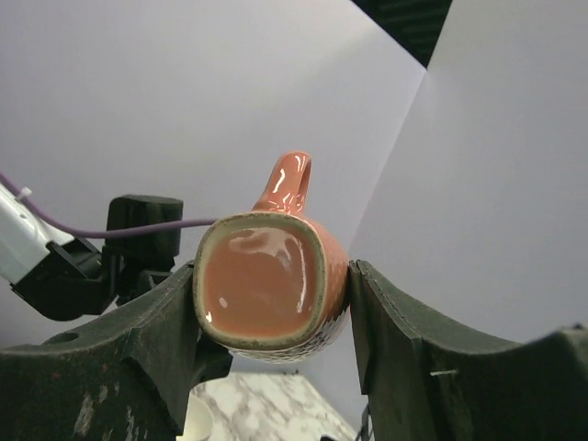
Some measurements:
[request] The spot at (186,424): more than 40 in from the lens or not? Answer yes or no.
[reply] no
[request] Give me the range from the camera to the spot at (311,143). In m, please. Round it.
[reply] 0.89 m
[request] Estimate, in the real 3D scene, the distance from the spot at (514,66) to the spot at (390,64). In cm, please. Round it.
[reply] 30 cm
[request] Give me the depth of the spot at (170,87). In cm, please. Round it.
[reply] 69 cm
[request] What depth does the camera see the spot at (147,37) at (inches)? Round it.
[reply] 26 in
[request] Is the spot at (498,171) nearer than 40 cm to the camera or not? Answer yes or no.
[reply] no
